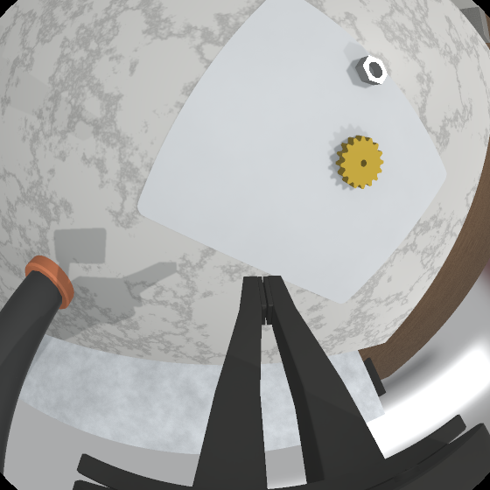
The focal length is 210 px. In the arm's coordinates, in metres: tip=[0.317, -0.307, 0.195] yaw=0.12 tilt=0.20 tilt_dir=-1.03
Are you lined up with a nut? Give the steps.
Nut: at (375, 68)
Spot straight below the gripper: (244, 211)
Gap right in the image ≈ 0.124 m
Gap up in the image ≈ 0.153 m
Image right, in the arm's axes = (cos(yaw), sin(yaw)) = (cos(0.12), sin(0.12)) = (0.993, 0.120)
Image up, in the arm's axes = (-sin(yaw), cos(yaw)) = (-0.120, 0.993)
Move = gap right * image right + gap up * image up = 0.124 * (0.993, 0.120) + 0.153 * (-0.120, 0.993) = (0.105, 0.167) m
New position = tip + move = (0.317, -0.307) + (0.105, 0.167) = (0.422, -0.140) m
Distance to move = sqrt(0.105^2 + 0.167^2) = 0.197 m
Lined up (within 0.02 m)? 0.197 >= 0.02, so no
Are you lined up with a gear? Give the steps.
Gear: at (353, 158)
Spot straight below the gripper: (244, 211)
Gap right in the image ≈ 0.100 m
Gap up in the image ≈ 0.056 m
Image right, in the arm's axes = (cos(yaw), sin(yaw)) = (cos(0.12), sin(0.12)) = (0.993, 0.120)
Image up, in the arm's axes = (-sin(yaw), cos(yaw)) = (-0.120, 0.993)
Move = gap right * image right + gap up * image up = 0.100 * (0.993, 0.120) + 0.056 * (-0.120, 0.993) = (0.093, 0.068) m
New position = tip + move = (0.317, -0.307) + (0.093, 0.068) = (0.410, -0.239) m
Distance to move = sqrt(0.093^2 + 0.068^2) = 0.115 m
Lined up (within 0.02 m)? 0.115 >= 0.02, so no
